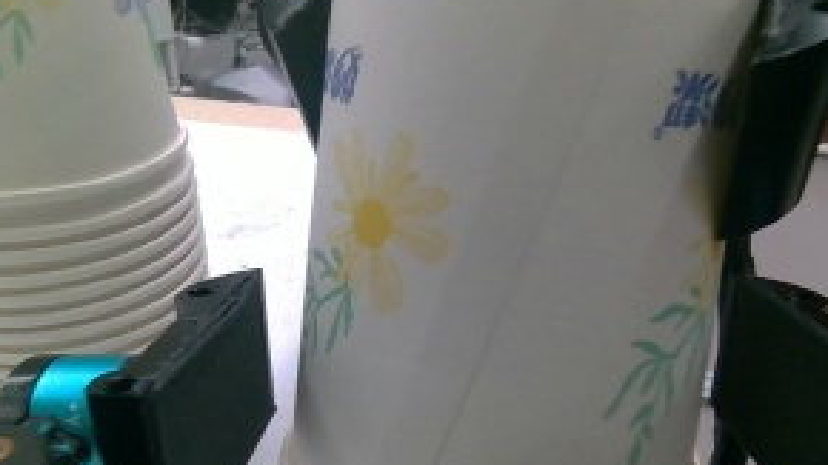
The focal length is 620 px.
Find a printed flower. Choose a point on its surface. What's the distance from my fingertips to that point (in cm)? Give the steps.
Where the fingertips would meet: pixel (489, 342), depth: about 11.4 cm
Printed flower: pixel (389, 206), depth: about 8.1 cm
Forward = object depth - fingertip depth = 8.1 - 11.4 = -3.3 cm
Right of the fingertips: about -1.6 cm
Down from the fingertips: about -2.0 cm
Distance = sqrt(forward^2 + right^2 + down^2) = sqrt((-3.3)^2 + (-1.6)^2 + (-2.0)^2) = 4.2 cm
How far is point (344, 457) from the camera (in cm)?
8.5
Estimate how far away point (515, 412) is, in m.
0.084
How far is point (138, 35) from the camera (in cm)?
14.1
